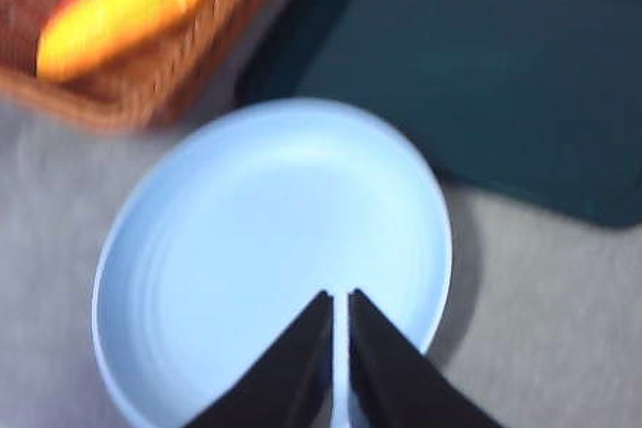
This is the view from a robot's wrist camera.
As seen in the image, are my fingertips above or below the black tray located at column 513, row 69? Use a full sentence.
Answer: In the image, the fingertips are below the black tray located at column 513, row 69.
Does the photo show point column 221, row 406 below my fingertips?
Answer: Yes.
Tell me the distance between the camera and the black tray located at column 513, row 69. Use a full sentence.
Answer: The photo places the black tray located at column 513, row 69 at a depth of 37.5 cm.
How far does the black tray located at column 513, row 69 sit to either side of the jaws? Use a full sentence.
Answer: To be in line with the black tray located at column 513, row 69, the fingertips should slide 10.2 cm to the right.
